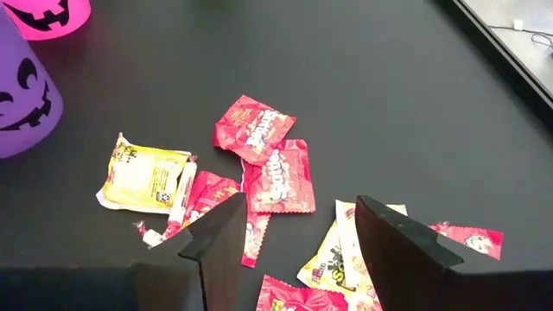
the red packet at 252,128 measured width	7 cm
distance between the yellow packet at 144,168 and the red packet at 252,128	11 cm
proximity winner the red packet at 252,128 vs the yellow packet at 144,168	The yellow packet
